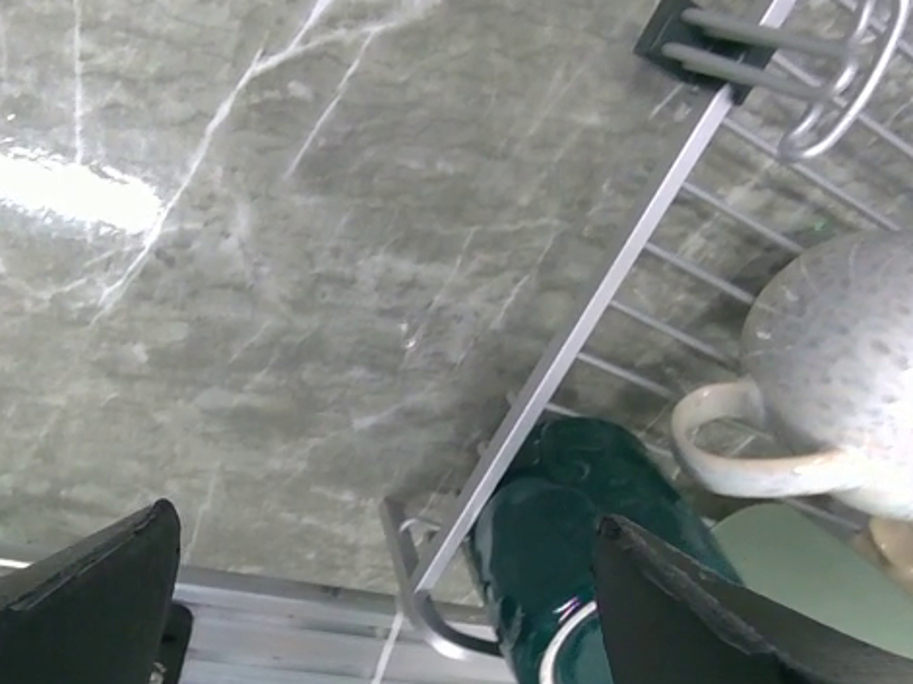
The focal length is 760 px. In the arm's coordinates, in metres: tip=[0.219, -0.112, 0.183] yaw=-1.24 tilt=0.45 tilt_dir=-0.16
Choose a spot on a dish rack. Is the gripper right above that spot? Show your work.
Dish rack: at (751, 188)
Spot straight below the gripper: (307, 277)
Offset right in the picture ≈ 0.186 m
Offset up in the picture ≈ 0.030 m
Picture right, in the arm's axes = (cos(yaw), sin(yaw)) = (cos(-1.24), sin(-1.24)) = (0.325, -0.946)
Picture up, in the arm's axes = (-sin(yaw), cos(yaw)) = (0.946, 0.325)
Move = offset right × picture right + offset up × picture up = 0.186 × (0.325, -0.946) + 0.030 × (0.946, 0.325) = (0.089, -0.166) m
Target = tip + move = (0.219, -0.112) + (0.089, -0.166) = (0.308, -0.278) m
Length of the move = √(0.089² + (-0.166)²) = 0.188 m
Lined up (within 0.02 m)? 0.188 ≥ 0.02, so no
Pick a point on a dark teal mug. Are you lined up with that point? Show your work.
Dark teal mug: at (578, 471)
Spot straight below the gripper: (307, 277)
Offset right in the picture ≈ 0.090 m
Offset up in the picture ≈ -0.056 m
Picture right, in the arm's axes = (cos(yaw), sin(yaw)) = (cos(-1.24), sin(-1.24)) = (0.325, -0.946)
Picture up, in the arm's axes = (-sin(yaw), cos(yaw)) = (0.946, 0.325)
Move = offset right × picture right + offset up × picture up = 0.090 × (0.325, -0.946) + (-0.056) × (0.946, 0.325) = (-0.024, -0.103) m
Target = tip + move = (0.219, -0.112) + (-0.024, -0.103) = (0.195, -0.215) m
Length of the move = √((-0.024)² + (-0.103)²) = 0.106 m
Lined up (within 0.02 m)? 0.106 ≥ 0.02, so no
